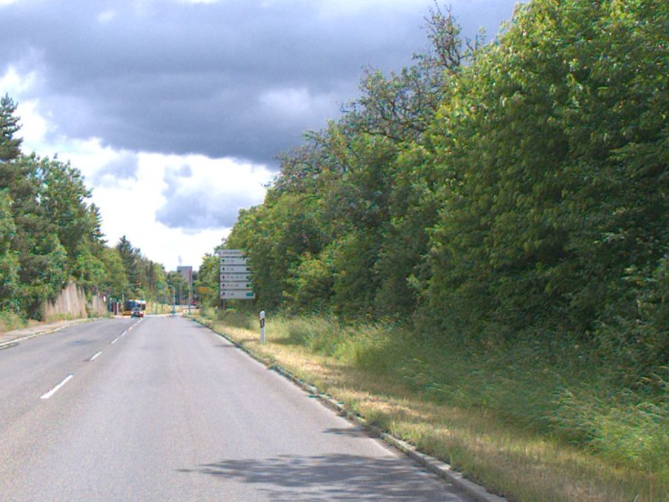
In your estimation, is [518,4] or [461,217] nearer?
[518,4]

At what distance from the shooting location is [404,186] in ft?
126

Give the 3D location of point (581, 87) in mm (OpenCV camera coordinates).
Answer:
(3652, -2305, 20234)

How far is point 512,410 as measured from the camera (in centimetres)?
1655

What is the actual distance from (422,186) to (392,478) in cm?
2458

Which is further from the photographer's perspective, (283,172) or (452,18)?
(283,172)

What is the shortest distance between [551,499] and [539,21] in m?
13.5

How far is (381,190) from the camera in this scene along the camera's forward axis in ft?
150

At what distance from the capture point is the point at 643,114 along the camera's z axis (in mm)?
20418

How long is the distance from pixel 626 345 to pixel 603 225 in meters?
2.11

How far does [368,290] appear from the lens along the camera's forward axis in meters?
44.2

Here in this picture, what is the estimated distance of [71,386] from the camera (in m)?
23.1

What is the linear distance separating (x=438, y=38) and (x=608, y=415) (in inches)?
1298

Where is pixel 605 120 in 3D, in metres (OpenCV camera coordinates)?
(4.03, -1.85, 20.37)

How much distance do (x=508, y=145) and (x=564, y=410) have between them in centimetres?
893

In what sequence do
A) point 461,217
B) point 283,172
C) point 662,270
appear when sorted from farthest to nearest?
1. point 283,172
2. point 461,217
3. point 662,270

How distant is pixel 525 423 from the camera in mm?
15749

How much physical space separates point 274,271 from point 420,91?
2635 centimetres

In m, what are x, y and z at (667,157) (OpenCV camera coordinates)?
(4.14, -1.10, 17.08)

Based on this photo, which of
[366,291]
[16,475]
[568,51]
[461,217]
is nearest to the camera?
[16,475]

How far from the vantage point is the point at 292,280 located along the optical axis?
65.4m

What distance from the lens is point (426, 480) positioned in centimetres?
1142

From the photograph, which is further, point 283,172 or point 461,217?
point 283,172
